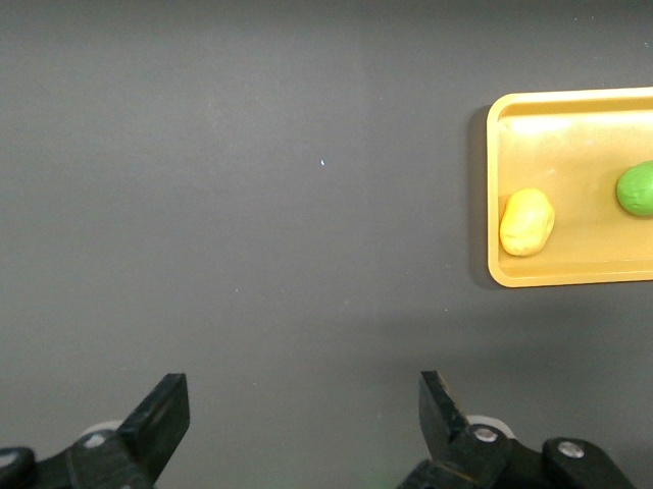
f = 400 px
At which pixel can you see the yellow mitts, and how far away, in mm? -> Not in this picture
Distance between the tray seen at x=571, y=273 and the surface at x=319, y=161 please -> 391 millimetres
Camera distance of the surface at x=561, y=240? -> 572 millimetres
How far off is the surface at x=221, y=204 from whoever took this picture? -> 563 millimetres
